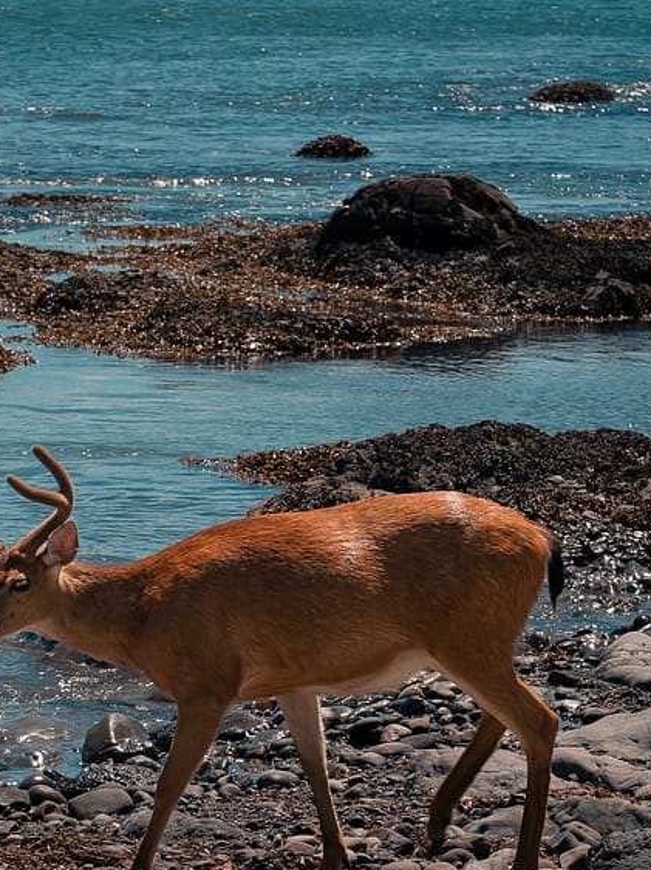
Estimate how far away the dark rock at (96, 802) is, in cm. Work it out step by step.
Opposite edges: (67, 806), (132, 797)
True span: about 34.7 cm
Apparent span = sqrt((132 - 67)^2 + (806 - 797)^2) = 66 px
Focal length: about 1950 px
Depth = focal length * true span / apparent span = 1950 * 34.7 / 66 = 1025.2 cm
